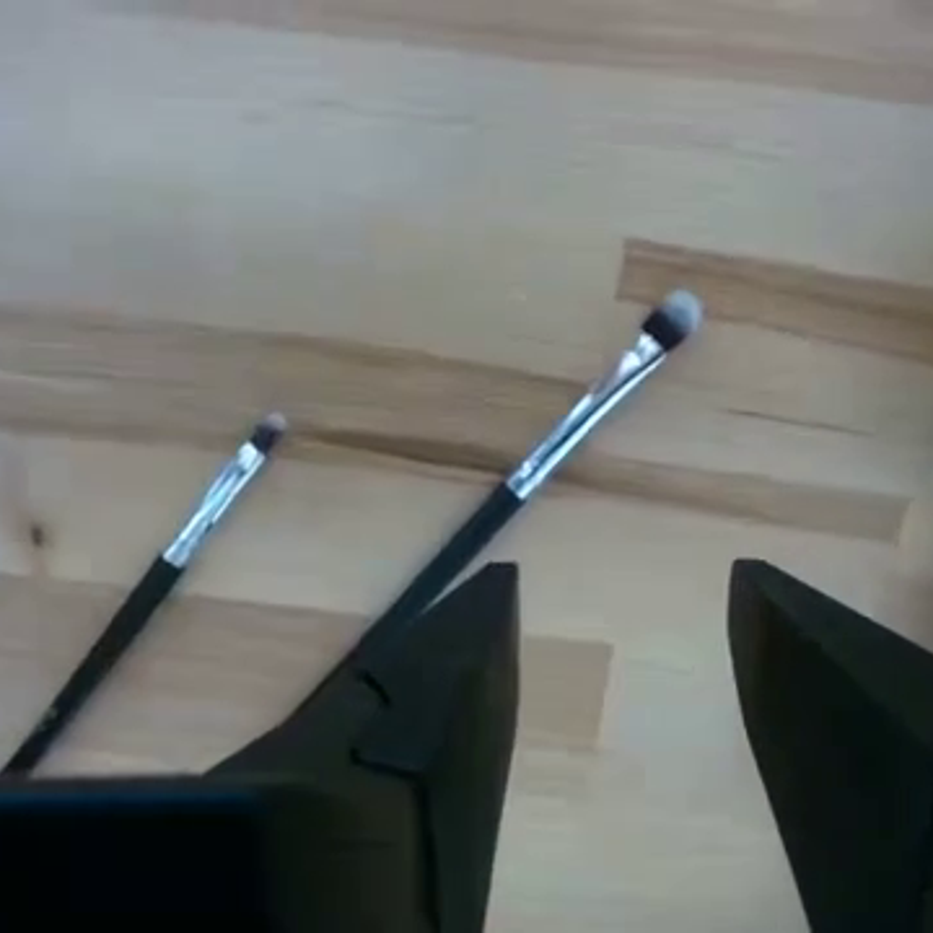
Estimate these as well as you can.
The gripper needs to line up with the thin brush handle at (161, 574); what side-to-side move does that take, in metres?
0.095 meters to the left

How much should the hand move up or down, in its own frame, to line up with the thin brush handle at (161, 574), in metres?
0.029 meters down

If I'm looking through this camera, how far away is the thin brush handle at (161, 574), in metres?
about 0.177 meters

